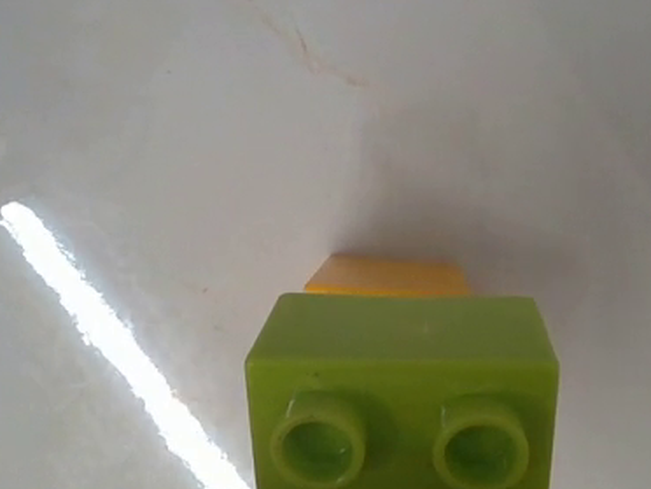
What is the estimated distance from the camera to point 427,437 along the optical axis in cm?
7.0

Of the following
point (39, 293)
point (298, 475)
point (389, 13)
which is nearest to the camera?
point (298, 475)

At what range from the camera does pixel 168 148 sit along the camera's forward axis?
16.6cm

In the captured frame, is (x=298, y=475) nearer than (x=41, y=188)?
Yes

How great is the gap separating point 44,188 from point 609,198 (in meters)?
0.133

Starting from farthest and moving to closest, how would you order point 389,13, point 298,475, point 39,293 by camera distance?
point 39,293, point 389,13, point 298,475

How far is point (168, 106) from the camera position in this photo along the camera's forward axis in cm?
16.4

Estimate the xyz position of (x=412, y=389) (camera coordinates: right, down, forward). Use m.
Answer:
(0.009, 0.015, 0.070)

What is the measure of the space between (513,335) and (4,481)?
0.161m

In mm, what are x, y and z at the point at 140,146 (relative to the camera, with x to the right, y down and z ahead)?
(-43, -23, 167)

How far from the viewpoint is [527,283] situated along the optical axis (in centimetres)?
15.9

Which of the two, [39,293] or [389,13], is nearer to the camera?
[389,13]

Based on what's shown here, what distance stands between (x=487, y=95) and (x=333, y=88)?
3.5 cm

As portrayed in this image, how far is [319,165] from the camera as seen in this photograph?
0.162 m

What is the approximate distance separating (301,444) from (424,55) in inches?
4.22

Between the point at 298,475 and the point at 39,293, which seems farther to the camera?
the point at 39,293

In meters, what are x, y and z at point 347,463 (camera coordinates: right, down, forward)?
(0.002, 0.023, 0.070)

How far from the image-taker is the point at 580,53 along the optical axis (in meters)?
0.151

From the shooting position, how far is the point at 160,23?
162mm

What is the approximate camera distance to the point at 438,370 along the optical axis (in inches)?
2.72

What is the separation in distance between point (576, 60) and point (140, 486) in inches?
5.89

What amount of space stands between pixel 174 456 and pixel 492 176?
106mm

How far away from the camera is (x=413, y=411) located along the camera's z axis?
0.070 metres
